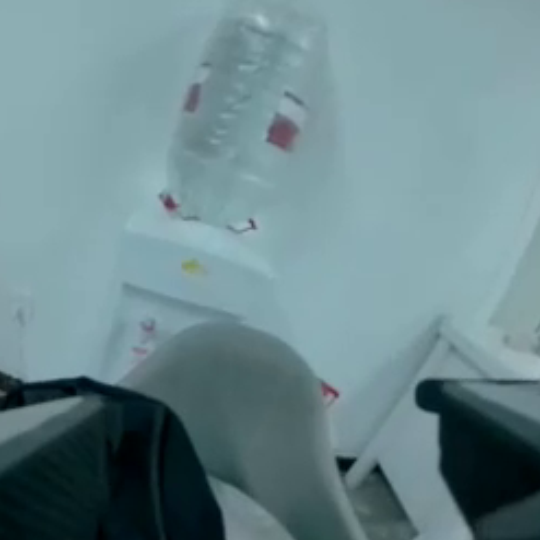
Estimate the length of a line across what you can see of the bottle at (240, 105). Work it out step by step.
Actual span ≈ 22.6 cm
Edges: (192, 85), (301, 131)
Apparent span = sqrt((301 - 192)^2 + (131 - 85)^2) = 118 px
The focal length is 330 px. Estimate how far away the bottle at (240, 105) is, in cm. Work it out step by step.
Depth = focal length * actual span / apparent span = 330 * 22.6 / 118 = 63.2 cm
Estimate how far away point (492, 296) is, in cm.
111.5
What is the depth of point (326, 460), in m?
0.438
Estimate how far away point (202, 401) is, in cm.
47.3
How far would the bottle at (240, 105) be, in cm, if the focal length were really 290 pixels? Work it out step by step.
Depth = focal length * actual span / apparent span = 290 * 22.6 / 118 = 55.5 cm
